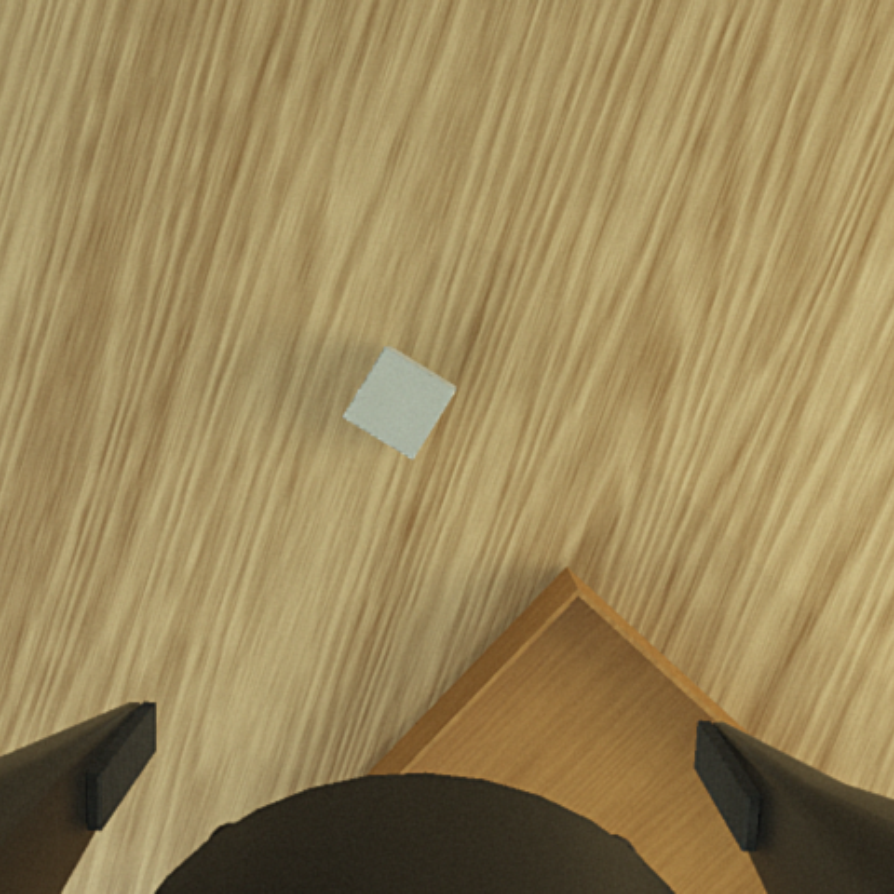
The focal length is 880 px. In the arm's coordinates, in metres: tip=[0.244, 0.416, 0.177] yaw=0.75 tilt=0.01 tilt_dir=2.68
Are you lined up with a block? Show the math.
Block: at (399, 401)
Going straight down, the gripper lands at: (438, 492)
Offset right in the picture: about -0.017 m
Offset up in the picture: about 0.042 m
Picture right, in the arm's axes = (cos(yaw), sin(yaw)) = (cos(0.75), sin(0.75)) = (0.732, 0.682)
Picture up, in the arm's axes = (-sin(yaw), cos(yaw)) = (-0.682, 0.732)
Move = offset right * picture right + offset up * picture up = -0.017 * (0.732, 0.682) + 0.042 * (-0.682, 0.732) = (-0.041, 0.019) m
New position = tip + move = (0.244, 0.416) + (-0.041, 0.019) = (0.203, 0.435) m
Length of the move = sqrt((-0.041)^2 + 0.019^2) = 0.045 m
Lined up (within 0.02 m)? 0.045 >= 0.02, so no
